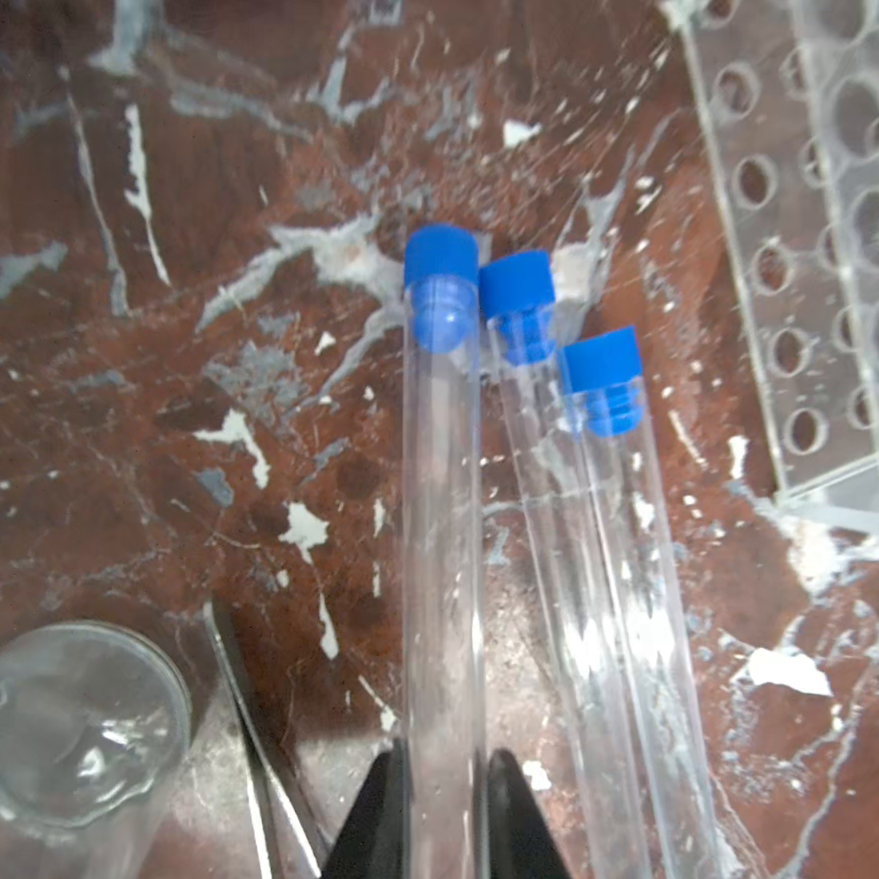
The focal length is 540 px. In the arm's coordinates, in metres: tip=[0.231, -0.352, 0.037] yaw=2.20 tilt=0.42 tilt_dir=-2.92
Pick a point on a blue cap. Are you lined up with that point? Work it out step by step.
Blue cap: at (604, 366)
Where the gripper would land: (440, 787)
Error right in the image ≈ 0.040 m
Error up in the image ≈ 0.071 m
Image right, in the arm's axes = (cos(yaw), sin(yaw)) = (cos(2.20), sin(2.20)) = (-0.589, 0.808)
Image up, in the arm's axes = (-sin(yaw), cos(yaw)) = (-0.808, -0.589)
Move = error right × image right + error up × image up = 0.040 × (-0.589, 0.808) + 0.071 × (-0.808, -0.589) = (-0.081, -0.009) m
New position = tip + move = (0.231, -0.352) + (-0.081, -0.009) = (0.150, -0.361) m
Length of the move = √((-0.081)² + (-0.009)²) = 0.081 m
Lined up (within 0.02 m)? 0.081 ≥ 0.02, so no
